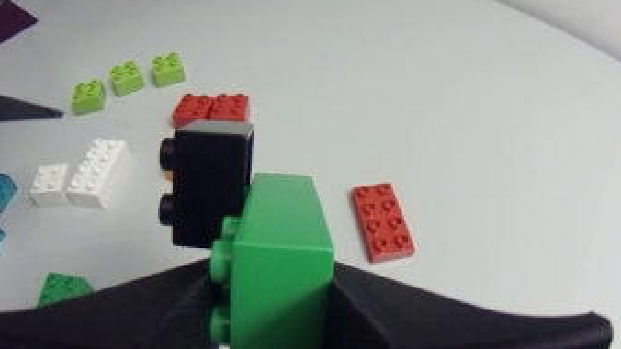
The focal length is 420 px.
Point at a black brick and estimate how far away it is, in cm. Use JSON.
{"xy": [206, 186], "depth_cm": 10.7}
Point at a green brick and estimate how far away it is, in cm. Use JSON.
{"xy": [280, 278], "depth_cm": 7.7}
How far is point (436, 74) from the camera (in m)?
0.430
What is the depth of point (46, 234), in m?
0.308
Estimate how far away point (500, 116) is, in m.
0.378
